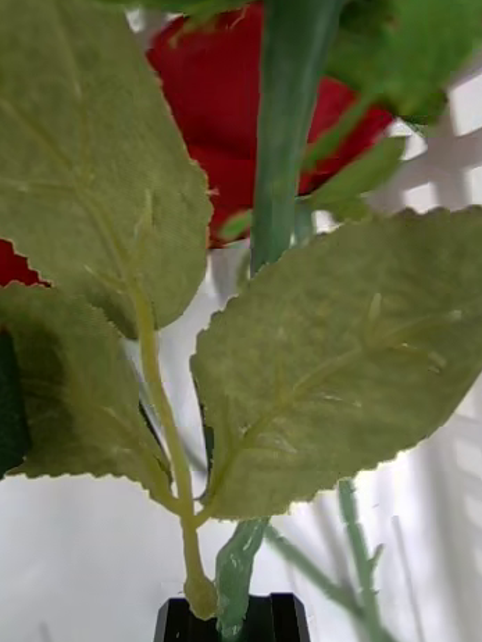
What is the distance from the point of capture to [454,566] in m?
0.242

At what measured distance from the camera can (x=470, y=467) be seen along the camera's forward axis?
0.715 ft

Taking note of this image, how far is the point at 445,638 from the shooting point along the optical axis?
246 mm

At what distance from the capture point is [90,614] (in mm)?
221

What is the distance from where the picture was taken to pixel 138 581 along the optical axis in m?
0.223

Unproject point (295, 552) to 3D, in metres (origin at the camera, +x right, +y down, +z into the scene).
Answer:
(0.023, 0.100, 0.232)

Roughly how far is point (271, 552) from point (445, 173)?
16.8 centimetres

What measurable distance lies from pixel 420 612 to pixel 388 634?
0.058 feet

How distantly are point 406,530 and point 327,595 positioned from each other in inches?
1.78

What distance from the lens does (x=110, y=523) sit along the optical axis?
0.220m

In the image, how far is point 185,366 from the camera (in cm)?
21.9

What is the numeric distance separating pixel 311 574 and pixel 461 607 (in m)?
0.073

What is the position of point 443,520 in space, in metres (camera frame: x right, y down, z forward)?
(0.089, 0.088, 0.240)

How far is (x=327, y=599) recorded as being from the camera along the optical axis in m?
0.236

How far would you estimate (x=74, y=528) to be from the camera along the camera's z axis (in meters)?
0.218

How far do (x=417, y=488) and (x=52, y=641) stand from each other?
16.8 centimetres

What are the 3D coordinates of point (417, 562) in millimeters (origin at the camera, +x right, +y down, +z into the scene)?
(78, 107, 241)
